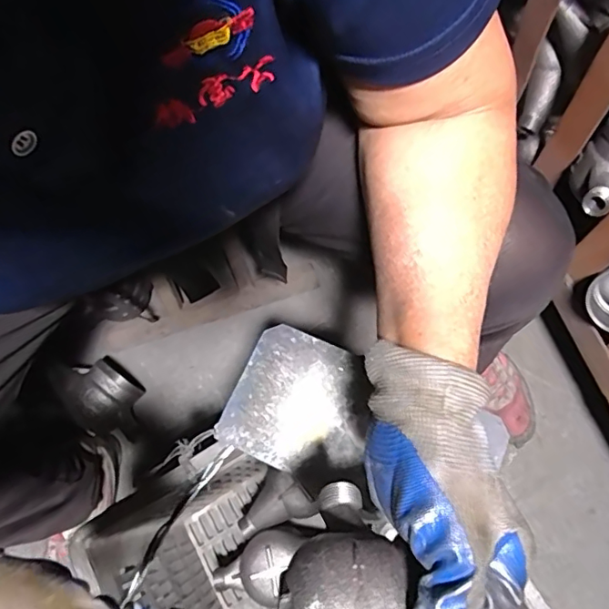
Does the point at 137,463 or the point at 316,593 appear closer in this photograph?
the point at 316,593

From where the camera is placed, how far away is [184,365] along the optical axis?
0.770 meters

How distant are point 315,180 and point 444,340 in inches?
7.00

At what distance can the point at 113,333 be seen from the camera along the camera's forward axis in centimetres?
74.9

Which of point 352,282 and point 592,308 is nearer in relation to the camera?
point 592,308

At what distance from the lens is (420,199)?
0.285 meters

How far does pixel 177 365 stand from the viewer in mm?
772

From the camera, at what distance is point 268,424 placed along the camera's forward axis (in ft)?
1.526

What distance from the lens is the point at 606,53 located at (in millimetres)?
440

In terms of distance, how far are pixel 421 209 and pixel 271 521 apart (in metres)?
0.467

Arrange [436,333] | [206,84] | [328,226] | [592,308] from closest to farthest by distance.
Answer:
[206,84], [436,333], [328,226], [592,308]

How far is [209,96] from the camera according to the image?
0.209 metres

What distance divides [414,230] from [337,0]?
0.395 ft

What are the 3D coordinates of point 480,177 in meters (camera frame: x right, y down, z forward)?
(0.097, -0.070, 0.284)

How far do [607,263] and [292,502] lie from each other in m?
0.432

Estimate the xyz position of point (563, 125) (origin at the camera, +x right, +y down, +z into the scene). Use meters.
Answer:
(0.264, -0.182, 0.521)

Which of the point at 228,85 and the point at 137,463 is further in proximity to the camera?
the point at 137,463

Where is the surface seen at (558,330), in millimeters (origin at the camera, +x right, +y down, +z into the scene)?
(357, 37, 725)

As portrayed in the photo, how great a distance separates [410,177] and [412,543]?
0.186 m

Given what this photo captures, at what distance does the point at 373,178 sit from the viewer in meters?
0.309

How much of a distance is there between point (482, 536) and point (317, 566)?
0.256ft

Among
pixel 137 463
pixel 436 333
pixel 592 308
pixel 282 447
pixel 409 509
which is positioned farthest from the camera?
pixel 137 463

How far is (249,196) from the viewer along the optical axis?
0.293 meters
